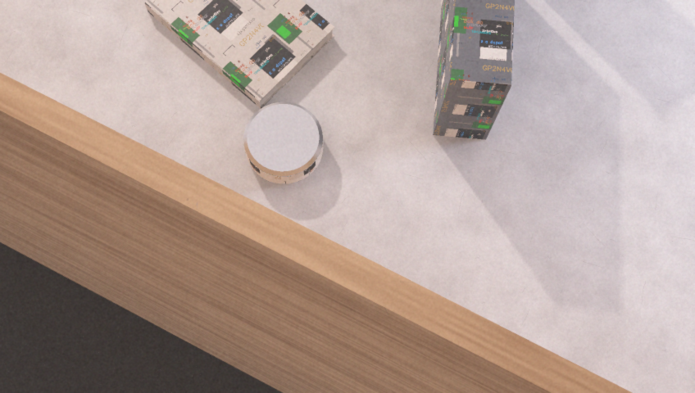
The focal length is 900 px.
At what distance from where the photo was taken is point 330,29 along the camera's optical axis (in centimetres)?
100.8

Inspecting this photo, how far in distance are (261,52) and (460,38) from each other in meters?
0.24

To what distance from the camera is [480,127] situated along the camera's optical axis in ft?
3.15

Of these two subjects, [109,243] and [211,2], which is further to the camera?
[211,2]

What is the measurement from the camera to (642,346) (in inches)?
36.66

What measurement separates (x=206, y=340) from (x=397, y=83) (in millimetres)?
613

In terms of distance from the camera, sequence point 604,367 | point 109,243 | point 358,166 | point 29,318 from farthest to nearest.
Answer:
point 29,318 > point 358,166 > point 604,367 > point 109,243

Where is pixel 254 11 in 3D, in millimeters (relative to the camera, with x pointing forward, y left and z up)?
(1012, 105, 209)

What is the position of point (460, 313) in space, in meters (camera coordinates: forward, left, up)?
(0.487, -0.061, -0.063)

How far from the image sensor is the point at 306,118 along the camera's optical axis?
961 mm

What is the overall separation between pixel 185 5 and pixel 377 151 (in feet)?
0.90

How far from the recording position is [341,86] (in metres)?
1.01

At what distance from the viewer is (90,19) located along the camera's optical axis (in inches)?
40.53

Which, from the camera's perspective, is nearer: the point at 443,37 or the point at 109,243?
the point at 109,243

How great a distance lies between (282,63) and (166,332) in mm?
891

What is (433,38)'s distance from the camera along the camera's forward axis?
103.1cm

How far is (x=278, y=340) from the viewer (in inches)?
35.50

